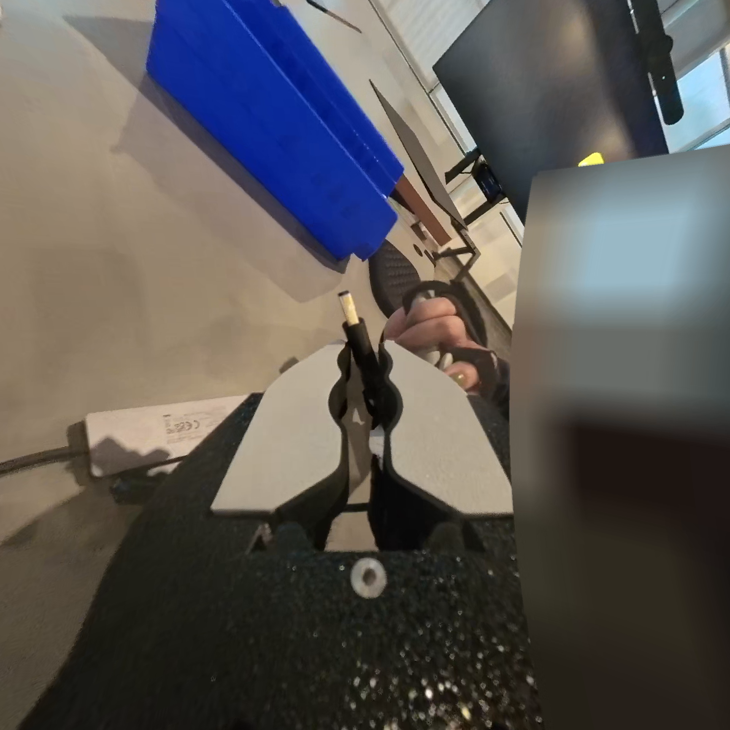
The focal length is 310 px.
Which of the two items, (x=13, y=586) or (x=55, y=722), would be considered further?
(x=13, y=586)

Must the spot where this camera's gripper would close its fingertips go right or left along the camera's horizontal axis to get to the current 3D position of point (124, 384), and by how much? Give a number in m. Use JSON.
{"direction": "left", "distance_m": 0.139}

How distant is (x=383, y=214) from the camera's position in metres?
0.356

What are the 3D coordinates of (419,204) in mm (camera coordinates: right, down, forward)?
(129, -375, 717)

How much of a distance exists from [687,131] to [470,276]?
238.3cm

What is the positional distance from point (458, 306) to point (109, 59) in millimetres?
378

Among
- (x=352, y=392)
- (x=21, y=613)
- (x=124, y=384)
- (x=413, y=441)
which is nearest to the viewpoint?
(x=413, y=441)

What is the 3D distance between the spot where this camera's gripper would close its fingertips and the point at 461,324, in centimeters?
11.0

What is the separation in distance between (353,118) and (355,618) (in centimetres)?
57.8

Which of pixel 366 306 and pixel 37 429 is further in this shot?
pixel 366 306

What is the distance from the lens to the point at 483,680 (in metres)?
0.040

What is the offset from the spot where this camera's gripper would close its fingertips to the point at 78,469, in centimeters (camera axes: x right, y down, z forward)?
(-13.8, 5.9, 0.3)

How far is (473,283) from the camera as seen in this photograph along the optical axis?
14.437 ft

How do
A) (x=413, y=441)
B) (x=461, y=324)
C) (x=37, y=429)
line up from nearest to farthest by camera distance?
(x=413, y=441)
(x=37, y=429)
(x=461, y=324)

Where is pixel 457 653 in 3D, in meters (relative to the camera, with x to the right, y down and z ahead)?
(0.013, 0.040, 0.042)

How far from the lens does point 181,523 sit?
0.061 metres

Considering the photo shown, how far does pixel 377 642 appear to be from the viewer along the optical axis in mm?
43

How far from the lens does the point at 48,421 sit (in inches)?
5.78

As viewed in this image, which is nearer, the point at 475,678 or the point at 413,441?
the point at 475,678

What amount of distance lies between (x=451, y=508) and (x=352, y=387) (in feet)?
0.864

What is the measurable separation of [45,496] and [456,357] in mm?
225

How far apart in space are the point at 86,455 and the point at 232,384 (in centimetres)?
8.9

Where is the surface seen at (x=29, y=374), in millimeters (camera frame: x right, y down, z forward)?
(-163, 5, 149)

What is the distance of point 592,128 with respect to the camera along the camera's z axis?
6.943ft

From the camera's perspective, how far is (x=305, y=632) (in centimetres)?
4.4

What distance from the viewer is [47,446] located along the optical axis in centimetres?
14.3

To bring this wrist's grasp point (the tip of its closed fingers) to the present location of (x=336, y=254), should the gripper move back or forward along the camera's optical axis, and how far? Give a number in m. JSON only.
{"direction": "forward", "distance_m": 0.265}
